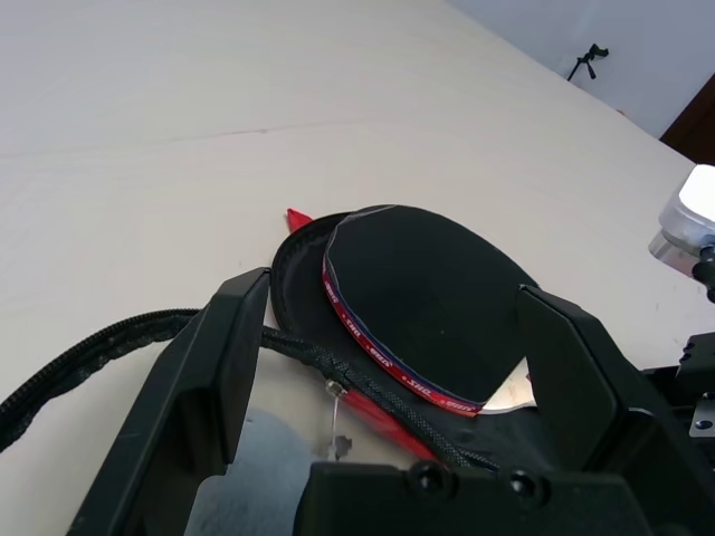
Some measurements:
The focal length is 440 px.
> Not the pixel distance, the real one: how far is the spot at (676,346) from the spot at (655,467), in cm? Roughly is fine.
31 centimetres
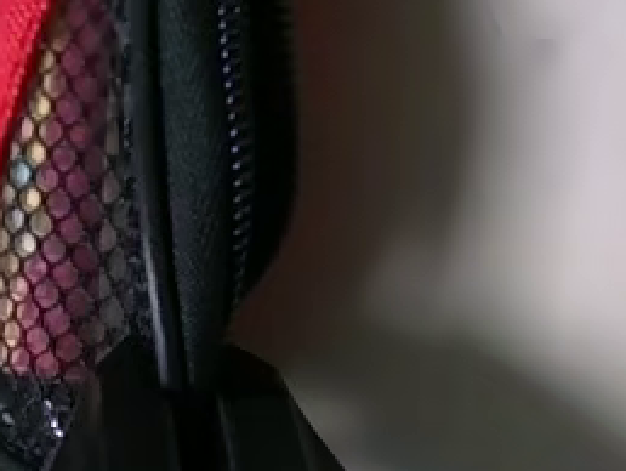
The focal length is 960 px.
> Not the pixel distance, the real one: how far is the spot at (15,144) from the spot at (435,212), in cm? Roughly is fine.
7 centimetres
